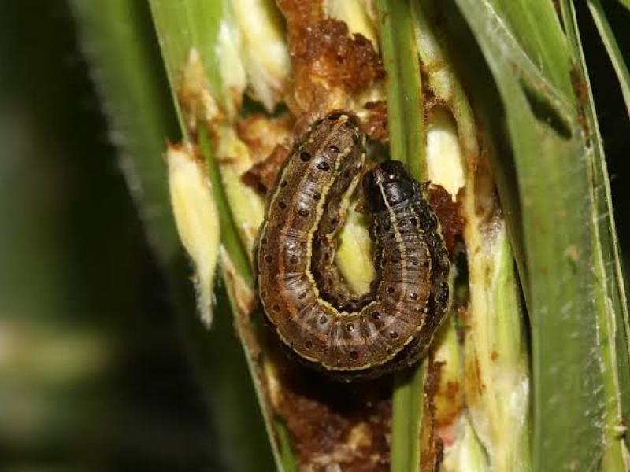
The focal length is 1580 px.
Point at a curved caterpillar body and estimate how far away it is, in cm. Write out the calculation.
Position in the image: (315, 273)
Edges: (320, 119), (374, 374)
Size in the image = √((374 − 320)² + (374 − 119)²) = 261 px
Physical size ≈ 1.5 cm
Distance = focal length × physical size / size in the image = 1580 × 1.5 / 261 = 9.1 cm
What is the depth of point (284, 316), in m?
0.092
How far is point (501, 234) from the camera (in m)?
0.080
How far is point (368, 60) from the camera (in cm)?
8.6
